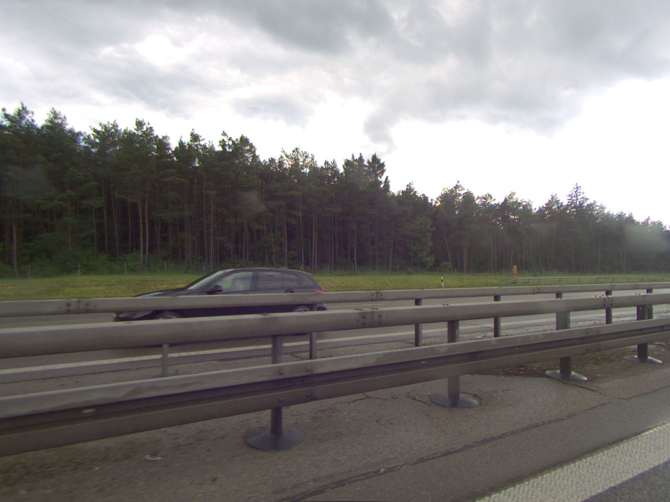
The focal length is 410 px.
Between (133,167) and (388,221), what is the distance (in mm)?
31519

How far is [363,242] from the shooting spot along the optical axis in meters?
65.2

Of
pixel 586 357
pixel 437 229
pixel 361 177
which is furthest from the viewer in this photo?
pixel 437 229

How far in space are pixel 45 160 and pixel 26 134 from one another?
3254 mm

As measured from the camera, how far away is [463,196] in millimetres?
65176

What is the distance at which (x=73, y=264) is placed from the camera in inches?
1554

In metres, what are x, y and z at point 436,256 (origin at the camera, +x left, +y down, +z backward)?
(-17.18, 0.90, -68.84)

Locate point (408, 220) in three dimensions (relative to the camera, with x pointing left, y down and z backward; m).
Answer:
(-10.91, -4.38, -61.07)

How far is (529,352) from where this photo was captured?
4458 millimetres

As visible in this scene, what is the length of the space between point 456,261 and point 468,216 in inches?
296

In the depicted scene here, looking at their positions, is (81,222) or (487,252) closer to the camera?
(81,222)

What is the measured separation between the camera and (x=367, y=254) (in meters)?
58.3

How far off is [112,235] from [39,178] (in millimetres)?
8288

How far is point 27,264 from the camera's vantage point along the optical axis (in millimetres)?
37924

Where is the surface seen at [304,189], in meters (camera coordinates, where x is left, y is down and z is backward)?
(3.50, -6.87, -48.18)

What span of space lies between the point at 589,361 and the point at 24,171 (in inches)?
1951

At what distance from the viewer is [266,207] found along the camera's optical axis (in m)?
45.8

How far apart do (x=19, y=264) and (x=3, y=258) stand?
1.97 metres

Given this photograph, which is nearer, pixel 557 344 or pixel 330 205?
pixel 557 344

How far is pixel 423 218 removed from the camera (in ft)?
198

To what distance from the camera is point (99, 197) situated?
126 feet

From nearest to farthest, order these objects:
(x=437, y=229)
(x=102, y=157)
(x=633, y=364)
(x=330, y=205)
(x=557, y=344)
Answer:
(x=557, y=344) < (x=633, y=364) < (x=102, y=157) < (x=330, y=205) < (x=437, y=229)

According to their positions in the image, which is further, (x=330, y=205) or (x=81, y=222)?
(x=330, y=205)
